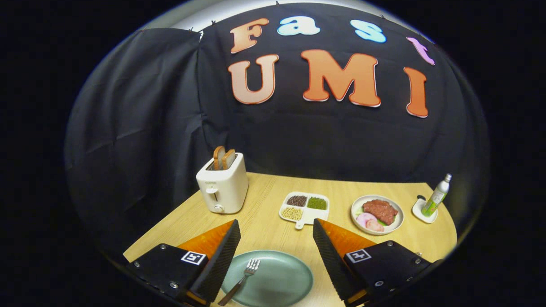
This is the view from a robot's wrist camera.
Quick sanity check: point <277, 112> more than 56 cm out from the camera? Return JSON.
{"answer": true}
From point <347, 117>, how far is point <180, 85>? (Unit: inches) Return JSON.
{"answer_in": 38.4}
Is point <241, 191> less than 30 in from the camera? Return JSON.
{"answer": true}
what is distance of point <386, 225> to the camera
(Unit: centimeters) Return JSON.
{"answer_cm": 30.6}
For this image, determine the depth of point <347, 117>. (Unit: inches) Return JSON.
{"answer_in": 23.4}
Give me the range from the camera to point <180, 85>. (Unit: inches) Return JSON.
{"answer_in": 27.4}
